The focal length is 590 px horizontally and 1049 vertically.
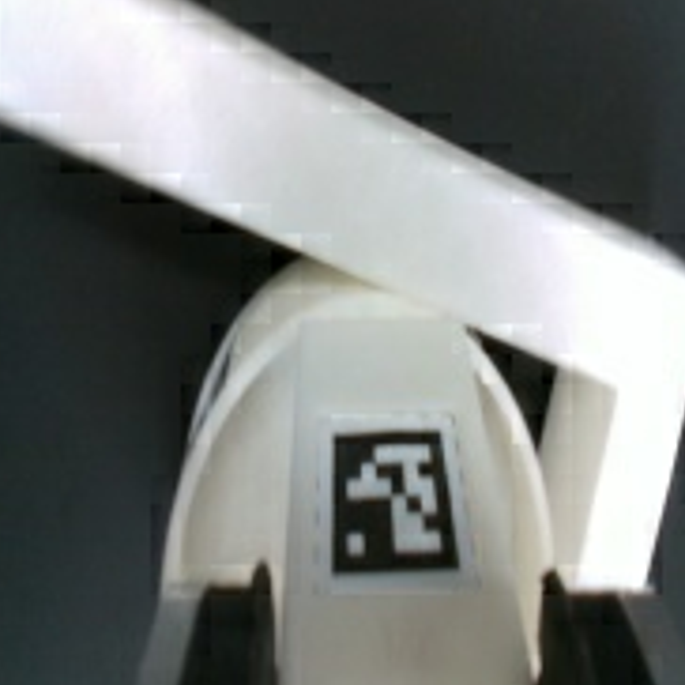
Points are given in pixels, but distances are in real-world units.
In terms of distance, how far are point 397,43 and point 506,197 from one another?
0.040 m

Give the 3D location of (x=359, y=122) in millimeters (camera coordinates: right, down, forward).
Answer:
(4, -26, 126)

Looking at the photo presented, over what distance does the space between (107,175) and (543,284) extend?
4.29 inches

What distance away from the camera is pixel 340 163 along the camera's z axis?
0.418ft

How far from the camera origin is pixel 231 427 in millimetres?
155

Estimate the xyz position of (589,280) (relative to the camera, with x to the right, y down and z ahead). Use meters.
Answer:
(0.059, -0.008, 0.140)

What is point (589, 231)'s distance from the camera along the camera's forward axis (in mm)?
138

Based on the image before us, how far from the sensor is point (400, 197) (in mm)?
130

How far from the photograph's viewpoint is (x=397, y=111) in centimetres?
15.7

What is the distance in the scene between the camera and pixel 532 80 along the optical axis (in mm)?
159

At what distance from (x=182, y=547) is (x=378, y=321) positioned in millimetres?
61

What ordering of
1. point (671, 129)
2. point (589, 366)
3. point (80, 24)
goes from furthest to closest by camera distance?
1. point (671, 129)
2. point (589, 366)
3. point (80, 24)

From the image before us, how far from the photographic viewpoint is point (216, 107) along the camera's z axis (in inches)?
4.81

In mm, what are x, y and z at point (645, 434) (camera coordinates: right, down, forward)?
(77, 13, 149)

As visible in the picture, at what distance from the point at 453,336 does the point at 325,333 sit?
38 millimetres

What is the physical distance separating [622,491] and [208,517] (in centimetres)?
10.8

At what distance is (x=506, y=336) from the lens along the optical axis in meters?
0.140

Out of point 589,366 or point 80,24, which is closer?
point 80,24

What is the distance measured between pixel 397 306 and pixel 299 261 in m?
0.031

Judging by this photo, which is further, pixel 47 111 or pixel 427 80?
pixel 427 80

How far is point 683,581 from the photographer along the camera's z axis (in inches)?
7.65

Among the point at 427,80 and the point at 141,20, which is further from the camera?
the point at 427,80

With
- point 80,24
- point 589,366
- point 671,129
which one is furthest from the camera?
point 671,129
